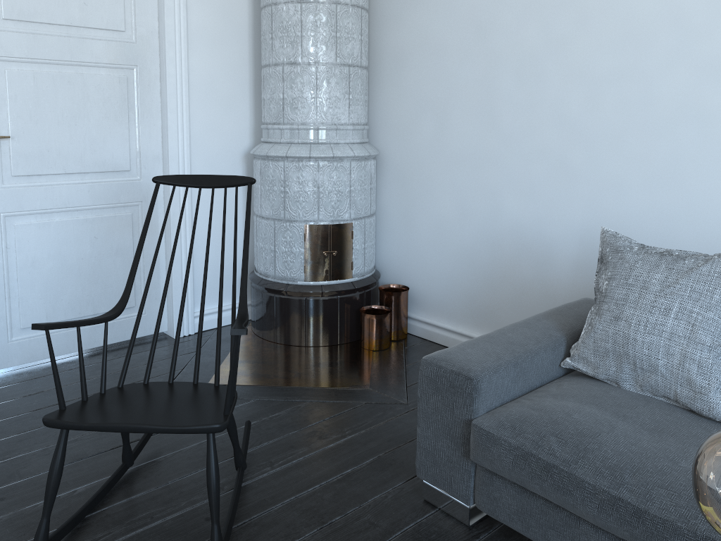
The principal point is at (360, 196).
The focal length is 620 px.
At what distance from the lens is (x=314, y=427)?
246 cm

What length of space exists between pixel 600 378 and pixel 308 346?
5.67 ft

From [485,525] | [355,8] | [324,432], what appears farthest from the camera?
[355,8]

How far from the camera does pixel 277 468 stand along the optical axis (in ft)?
7.12

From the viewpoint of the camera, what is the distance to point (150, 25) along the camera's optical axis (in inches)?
129

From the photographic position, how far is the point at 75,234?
3122 mm

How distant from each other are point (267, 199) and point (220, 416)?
174cm

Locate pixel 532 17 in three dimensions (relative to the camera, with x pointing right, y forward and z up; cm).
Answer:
(79, 285, 82)

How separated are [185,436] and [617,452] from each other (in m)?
1.58

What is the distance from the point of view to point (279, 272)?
3.36 metres

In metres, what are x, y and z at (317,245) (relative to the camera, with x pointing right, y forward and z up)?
(-0.23, 3.31, -0.26)

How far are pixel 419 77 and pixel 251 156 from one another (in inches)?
43.5

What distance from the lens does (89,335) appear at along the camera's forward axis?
3.21 m

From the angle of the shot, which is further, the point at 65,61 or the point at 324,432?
the point at 65,61

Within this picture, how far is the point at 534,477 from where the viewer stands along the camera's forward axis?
1612mm

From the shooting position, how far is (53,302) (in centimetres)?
308

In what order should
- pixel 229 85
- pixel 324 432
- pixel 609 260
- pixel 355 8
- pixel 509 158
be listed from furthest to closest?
pixel 229 85 → pixel 355 8 → pixel 509 158 → pixel 324 432 → pixel 609 260

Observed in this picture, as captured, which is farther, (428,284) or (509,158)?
(428,284)

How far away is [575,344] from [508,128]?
1.23 metres

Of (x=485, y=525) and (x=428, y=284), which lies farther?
(x=428, y=284)

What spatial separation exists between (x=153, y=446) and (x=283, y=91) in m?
1.82

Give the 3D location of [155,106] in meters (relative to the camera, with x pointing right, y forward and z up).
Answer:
(-1.10, 3.34, 0.49)

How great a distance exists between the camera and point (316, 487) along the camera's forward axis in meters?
2.07
